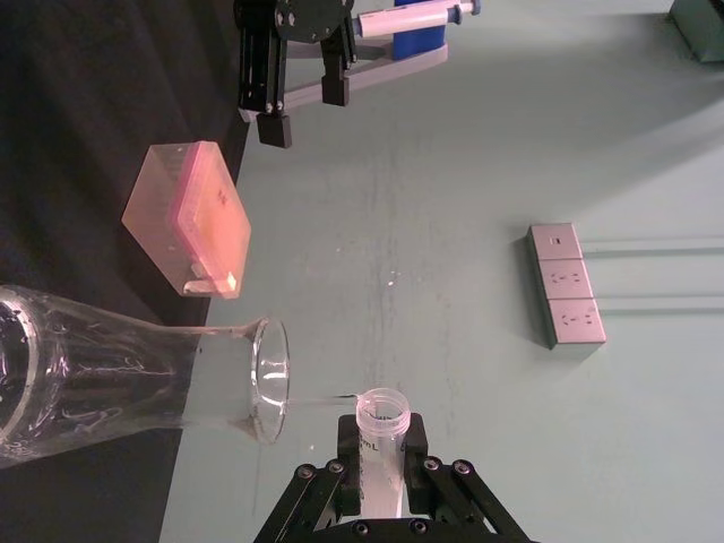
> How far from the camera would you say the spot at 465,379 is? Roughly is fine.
78 cm
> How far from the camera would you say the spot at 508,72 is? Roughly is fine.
119 cm
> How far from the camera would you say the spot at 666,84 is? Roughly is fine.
115 cm
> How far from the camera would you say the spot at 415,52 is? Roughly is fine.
56 cm
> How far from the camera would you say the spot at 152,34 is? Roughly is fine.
36 cm
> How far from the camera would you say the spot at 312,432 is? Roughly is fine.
75 cm
